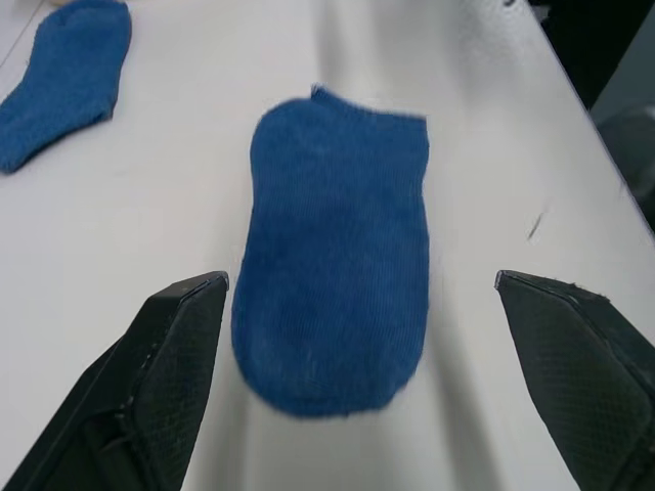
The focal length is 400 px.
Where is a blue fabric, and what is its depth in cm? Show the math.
Position in the image: (331, 304)
Edges: (247, 245), (428, 265)
Apparent size = √((428 − 247)² + (265 − 245)²) = 182 px
Actual size ≈ 7.5 cm
Distance = focal length × actual size ÷ apparent size = 400 × 7.5 ÷ 182 = 16.5 cm
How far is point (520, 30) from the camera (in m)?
0.251
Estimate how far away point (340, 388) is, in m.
0.144
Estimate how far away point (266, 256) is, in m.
0.166
